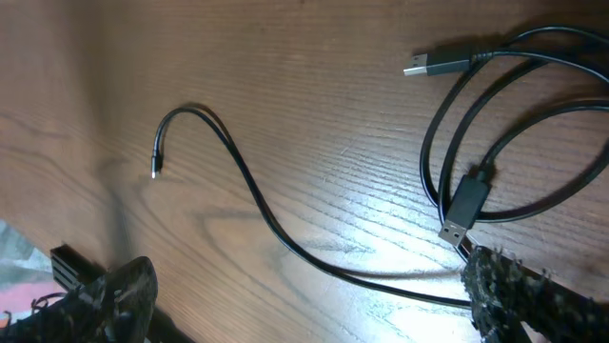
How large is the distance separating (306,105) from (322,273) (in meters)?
0.131

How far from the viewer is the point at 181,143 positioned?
30.8 cm

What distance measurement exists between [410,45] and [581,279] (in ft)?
0.502

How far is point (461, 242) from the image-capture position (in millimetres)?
183

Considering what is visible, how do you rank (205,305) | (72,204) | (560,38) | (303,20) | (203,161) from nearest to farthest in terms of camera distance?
(560,38)
(303,20)
(203,161)
(205,305)
(72,204)

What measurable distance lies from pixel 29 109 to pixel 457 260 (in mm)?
639

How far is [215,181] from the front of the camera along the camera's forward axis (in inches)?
11.43

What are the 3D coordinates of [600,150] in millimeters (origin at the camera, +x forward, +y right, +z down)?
(144, 141, -9)

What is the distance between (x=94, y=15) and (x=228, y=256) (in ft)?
1.023

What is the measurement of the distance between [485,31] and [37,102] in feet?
1.968

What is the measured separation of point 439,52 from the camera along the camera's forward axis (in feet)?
0.549

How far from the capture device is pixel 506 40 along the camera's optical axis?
15.4 cm

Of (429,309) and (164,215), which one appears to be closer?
(429,309)

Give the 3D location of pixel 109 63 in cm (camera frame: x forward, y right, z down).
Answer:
(35.0, -21.9, -12.2)

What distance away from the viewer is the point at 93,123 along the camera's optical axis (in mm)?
394

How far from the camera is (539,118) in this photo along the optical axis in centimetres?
15.2

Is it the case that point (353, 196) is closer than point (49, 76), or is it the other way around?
point (353, 196)

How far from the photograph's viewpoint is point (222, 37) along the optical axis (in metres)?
0.254

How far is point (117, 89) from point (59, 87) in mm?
152

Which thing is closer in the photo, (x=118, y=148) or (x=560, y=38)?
(x=560, y=38)

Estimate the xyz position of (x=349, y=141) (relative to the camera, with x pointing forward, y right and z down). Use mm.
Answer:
(211, 33, -19)

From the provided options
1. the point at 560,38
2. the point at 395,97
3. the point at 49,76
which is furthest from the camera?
the point at 49,76

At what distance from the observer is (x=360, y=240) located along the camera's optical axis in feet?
0.723
